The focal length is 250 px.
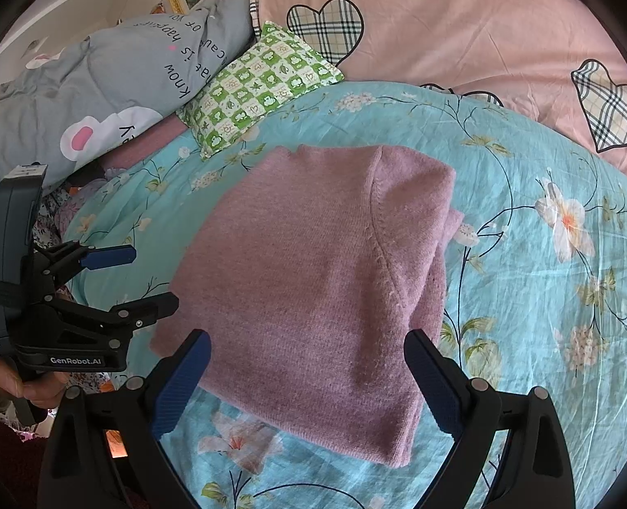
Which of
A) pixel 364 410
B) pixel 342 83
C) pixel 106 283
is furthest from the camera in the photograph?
pixel 342 83

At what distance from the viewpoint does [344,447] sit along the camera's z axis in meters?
0.11

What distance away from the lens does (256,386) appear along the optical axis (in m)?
0.14

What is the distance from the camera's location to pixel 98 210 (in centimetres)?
36.8

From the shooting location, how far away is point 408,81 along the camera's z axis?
0.39 metres

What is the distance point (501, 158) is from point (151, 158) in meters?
0.66

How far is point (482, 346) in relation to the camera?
0.16 metres

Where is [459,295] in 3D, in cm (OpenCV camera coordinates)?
(12.7, 3.4, 18.9)

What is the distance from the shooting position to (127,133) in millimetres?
353

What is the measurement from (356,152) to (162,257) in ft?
0.90

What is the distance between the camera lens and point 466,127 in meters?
0.28

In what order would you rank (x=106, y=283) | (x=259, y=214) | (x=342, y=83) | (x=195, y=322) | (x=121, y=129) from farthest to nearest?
(x=342, y=83), (x=121, y=129), (x=106, y=283), (x=259, y=214), (x=195, y=322)

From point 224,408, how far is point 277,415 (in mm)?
68

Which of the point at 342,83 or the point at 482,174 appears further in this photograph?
the point at 342,83

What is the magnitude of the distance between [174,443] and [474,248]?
0.34m

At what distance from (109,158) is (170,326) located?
54.4 centimetres

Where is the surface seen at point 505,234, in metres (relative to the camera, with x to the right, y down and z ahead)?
(0.202, -0.023, 0.207)

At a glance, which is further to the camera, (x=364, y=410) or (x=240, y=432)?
(x=240, y=432)

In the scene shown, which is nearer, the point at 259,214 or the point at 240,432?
the point at 240,432

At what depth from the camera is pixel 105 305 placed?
9.96 inches

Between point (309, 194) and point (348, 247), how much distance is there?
0.08m

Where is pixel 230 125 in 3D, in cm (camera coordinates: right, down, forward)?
(-17.2, -27.7, 46.0)

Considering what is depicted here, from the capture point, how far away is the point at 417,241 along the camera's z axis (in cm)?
16.9
